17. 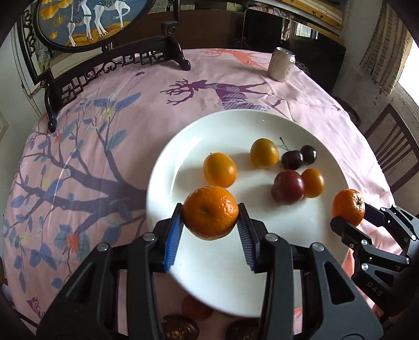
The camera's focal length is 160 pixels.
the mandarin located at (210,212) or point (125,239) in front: mandarin located at (210,212)
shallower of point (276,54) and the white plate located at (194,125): white plate located at (194,125)
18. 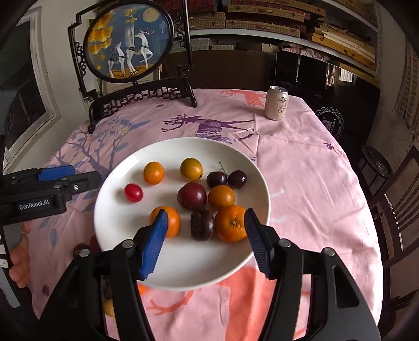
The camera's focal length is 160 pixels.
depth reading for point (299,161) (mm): 288
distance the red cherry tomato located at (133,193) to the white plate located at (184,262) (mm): 122
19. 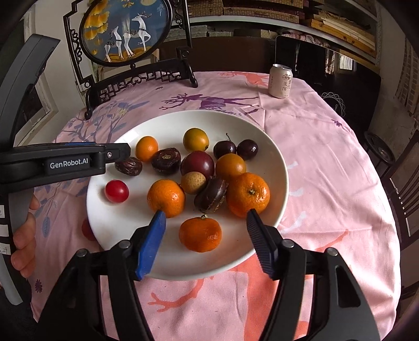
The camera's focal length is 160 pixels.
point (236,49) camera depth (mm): 851
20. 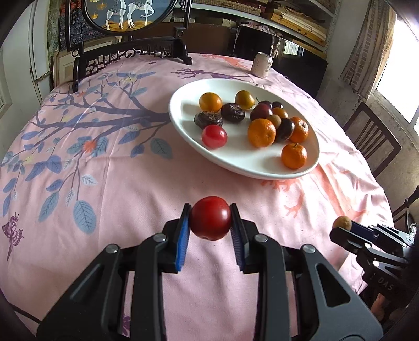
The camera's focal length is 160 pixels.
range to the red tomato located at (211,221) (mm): 101
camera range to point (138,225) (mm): 137
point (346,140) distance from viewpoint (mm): 319
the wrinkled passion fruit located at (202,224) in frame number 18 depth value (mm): 171
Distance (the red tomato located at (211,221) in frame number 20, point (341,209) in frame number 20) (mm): 231
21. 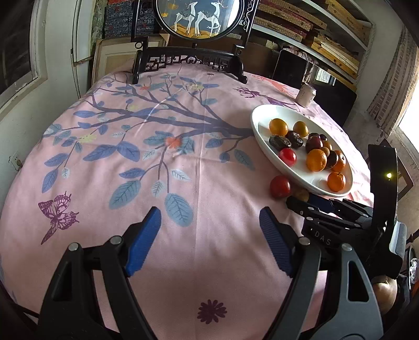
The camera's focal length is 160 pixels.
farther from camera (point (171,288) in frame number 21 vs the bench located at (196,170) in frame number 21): bench located at (196,170) in frame number 21
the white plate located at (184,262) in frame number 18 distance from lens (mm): 172
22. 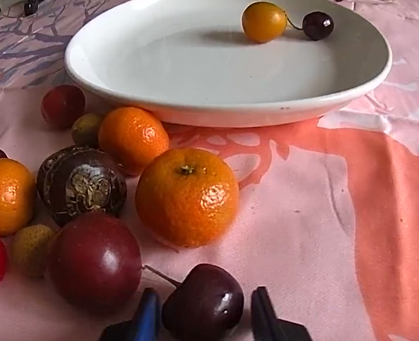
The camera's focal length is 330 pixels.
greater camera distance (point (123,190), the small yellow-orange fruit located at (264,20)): small yellow-orange fruit located at (264,20)
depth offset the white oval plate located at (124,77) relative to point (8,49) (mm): -126
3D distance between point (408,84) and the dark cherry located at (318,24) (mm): 92
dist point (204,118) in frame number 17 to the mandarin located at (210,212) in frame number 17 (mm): 139
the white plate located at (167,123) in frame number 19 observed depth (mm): 265
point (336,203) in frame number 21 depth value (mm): 163
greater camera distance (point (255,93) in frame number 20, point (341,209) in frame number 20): point (255,93) in frame number 20
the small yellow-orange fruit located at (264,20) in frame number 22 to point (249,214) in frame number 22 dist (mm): 183
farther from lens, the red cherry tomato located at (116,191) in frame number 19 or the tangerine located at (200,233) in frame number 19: red cherry tomato
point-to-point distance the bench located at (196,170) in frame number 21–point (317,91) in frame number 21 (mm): 1455
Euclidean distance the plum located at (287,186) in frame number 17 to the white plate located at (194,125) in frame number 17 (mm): 130
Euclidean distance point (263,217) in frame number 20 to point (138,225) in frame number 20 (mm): 131
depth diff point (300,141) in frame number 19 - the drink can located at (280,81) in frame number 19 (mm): -93
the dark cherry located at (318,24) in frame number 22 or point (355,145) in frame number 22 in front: point (355,145) in frame number 22
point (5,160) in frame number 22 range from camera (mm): 149
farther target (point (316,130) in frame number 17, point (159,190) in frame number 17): point (316,130) in frame number 17
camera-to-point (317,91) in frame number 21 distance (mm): 1070
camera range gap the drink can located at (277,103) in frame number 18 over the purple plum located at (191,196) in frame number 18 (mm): 172
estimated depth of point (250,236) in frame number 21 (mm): 163
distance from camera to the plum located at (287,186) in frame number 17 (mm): 154
